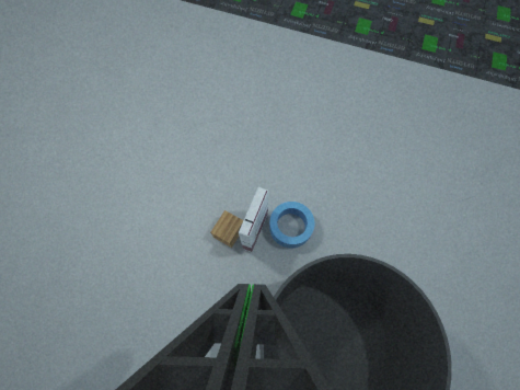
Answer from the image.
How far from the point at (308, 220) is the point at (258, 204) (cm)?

about 7 centimeters

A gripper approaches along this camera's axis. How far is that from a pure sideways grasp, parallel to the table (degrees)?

about 68°

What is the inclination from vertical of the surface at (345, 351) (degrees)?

about 90°

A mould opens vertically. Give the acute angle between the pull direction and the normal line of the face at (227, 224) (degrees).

about 0°

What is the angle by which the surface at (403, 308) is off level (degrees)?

about 87°

